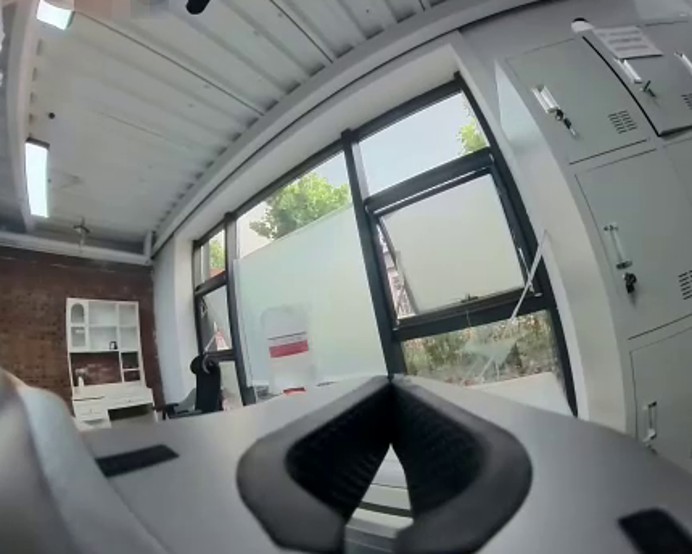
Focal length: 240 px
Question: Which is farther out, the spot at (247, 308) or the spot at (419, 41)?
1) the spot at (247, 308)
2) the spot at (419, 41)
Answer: 1

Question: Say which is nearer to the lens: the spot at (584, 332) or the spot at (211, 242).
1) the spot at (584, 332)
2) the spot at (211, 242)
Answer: 1

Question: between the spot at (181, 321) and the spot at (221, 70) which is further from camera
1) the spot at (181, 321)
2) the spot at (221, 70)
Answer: 1

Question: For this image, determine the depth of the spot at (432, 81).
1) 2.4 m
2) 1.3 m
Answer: 2

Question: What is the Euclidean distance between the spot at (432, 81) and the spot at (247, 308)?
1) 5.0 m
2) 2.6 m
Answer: 2

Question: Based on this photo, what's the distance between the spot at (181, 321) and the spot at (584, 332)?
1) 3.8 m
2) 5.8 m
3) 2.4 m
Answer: 1

